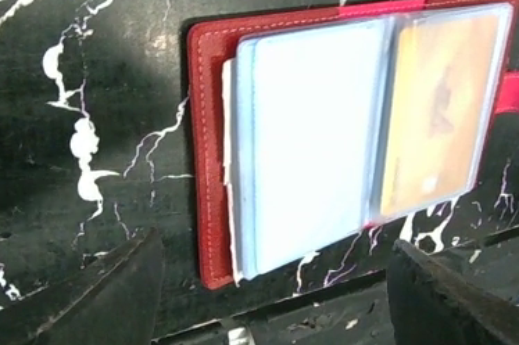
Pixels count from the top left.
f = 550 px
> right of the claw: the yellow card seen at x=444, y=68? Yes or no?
yes
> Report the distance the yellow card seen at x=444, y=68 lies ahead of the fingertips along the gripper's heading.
roughly 3.9 inches
